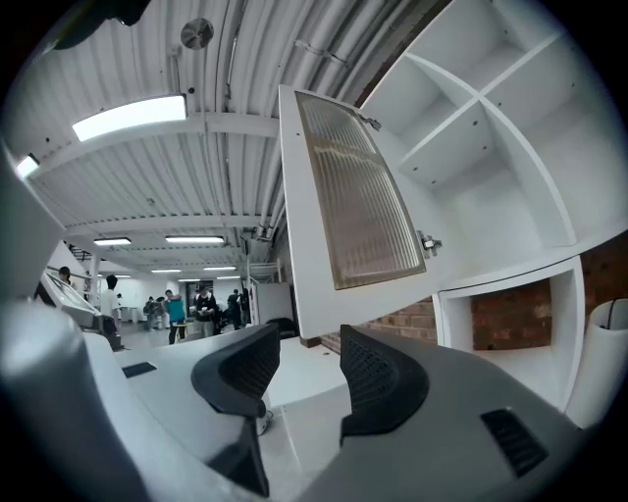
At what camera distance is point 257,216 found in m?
2.842

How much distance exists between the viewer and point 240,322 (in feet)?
12.131

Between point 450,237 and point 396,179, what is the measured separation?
0.775 ft

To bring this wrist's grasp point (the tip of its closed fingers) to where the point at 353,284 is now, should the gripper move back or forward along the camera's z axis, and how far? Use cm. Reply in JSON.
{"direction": "forward", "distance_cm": 7.4}

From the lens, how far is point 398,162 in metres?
0.338

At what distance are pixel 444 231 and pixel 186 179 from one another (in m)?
2.620

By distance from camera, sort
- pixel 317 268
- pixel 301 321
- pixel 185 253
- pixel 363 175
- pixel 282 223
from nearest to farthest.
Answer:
1. pixel 301 321
2. pixel 317 268
3. pixel 363 175
4. pixel 282 223
5. pixel 185 253

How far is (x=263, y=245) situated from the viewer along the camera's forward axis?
3.537 m

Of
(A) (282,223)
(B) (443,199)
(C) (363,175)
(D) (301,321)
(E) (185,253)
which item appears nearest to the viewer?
(D) (301,321)

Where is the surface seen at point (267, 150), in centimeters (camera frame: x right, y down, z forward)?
(-54.5, -120.2, 150.9)

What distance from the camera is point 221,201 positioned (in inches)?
84.61

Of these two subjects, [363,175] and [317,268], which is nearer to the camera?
[317,268]

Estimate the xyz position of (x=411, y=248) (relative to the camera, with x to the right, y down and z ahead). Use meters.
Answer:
(0.183, -0.007, 0.247)

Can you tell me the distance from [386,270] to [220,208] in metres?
2.890

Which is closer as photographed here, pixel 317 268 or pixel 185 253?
pixel 317 268

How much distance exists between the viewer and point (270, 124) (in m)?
1.110

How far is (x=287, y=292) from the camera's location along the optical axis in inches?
83.39

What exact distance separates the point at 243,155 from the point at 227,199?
0.932 m

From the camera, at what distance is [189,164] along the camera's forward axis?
1366 mm

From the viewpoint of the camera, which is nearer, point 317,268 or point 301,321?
point 301,321

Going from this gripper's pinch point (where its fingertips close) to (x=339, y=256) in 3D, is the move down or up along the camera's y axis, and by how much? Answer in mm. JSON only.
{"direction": "up", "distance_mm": 47}

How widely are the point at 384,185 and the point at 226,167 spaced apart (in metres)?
2.113

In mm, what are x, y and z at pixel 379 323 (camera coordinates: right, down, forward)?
(376, 408, 761)

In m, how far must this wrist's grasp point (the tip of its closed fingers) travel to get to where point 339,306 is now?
0.070

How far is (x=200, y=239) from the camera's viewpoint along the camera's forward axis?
8.325ft

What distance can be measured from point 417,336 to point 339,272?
26.90 inches

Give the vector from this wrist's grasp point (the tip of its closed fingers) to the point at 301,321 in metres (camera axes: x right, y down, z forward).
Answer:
(-0.005, 0.019, 0.040)
